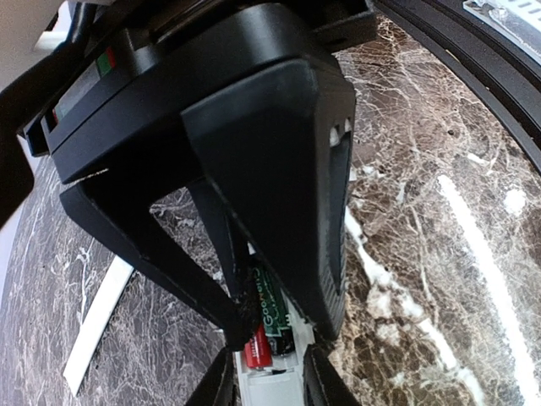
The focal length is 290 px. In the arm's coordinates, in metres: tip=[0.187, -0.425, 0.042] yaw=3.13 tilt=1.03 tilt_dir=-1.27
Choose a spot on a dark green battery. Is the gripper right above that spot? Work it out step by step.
Dark green battery: pixel (279, 331)
Spot straight below the gripper: (283, 357)
Gap right in the picture ≈ 0.000 m
Gap up in the picture ≈ 0.010 m
Picture right, in the arm's axes = (cos(yaw), sin(yaw)) = (cos(3.13), sin(3.13)) = (-1.000, 0.012)
Picture up, in the arm's axes = (-sin(yaw), cos(yaw)) = (-0.012, -1.000)
Move = gap right × picture right + gap up × picture up = 0.000 × (-1.000, 0.012) + 0.010 × (-0.012, -1.000) = (0.000, -0.010) m
Goal = tip + move = (0.187, -0.425) + (0.000, -0.010) = (0.187, -0.435) m
Distance to move = √(0.000² + (-0.010)²) = 0.010 m
Lined up (within 0.02 m)? 0.010 < 0.02, so yes
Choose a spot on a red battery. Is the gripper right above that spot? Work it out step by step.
Red battery: pixel (258, 354)
Spot straight below the gripper: (283, 357)
Gap right in the picture ≈ -0.010 m
Gap up in the picture ≈ 0.001 m
Picture right, in the arm's axes = (cos(yaw), sin(yaw)) = (cos(3.13), sin(3.13)) = (-1.000, 0.012)
Picture up, in the arm's axes = (-sin(yaw), cos(yaw)) = (-0.012, -1.000)
Move = gap right × picture right + gap up × picture up = -0.010 × (-1.000, 0.012) + 0.001 × (-0.012, -1.000) = (0.010, -0.001) m
Goal = tip + move = (0.187, -0.425) + (0.010, -0.001) = (0.197, -0.426) m
Distance to move = √(0.010² + (-0.001)²) = 0.010 m
Lined up (within 0.02 m)? 0.010 < 0.02, so yes
